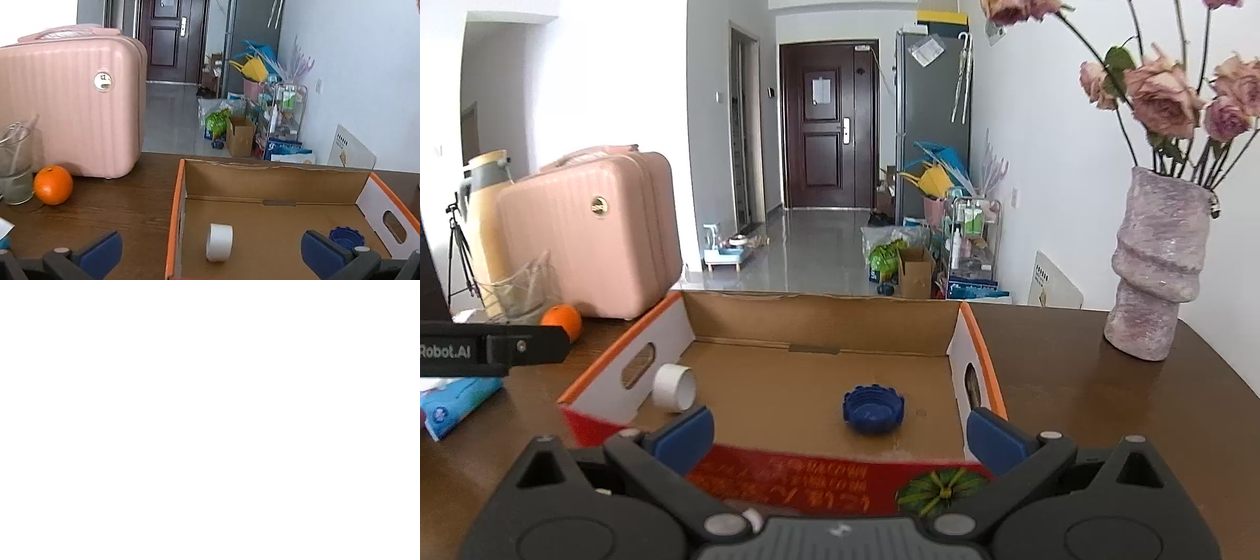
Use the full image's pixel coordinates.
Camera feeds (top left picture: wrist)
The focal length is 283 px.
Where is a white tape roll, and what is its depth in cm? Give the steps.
Location: (219, 241)
Opposite edges: (206, 242), (232, 245)
Apparent size = √((232 − 206)² + (245 − 242)²) = 26 px
True size ≈ 2.9 cm
Depth = focal length × true size / apparent size = 283 × 2.9 / 26 = 31.6 cm
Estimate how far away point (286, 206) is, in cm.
44.9
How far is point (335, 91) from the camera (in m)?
1.538
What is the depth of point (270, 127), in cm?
205.8
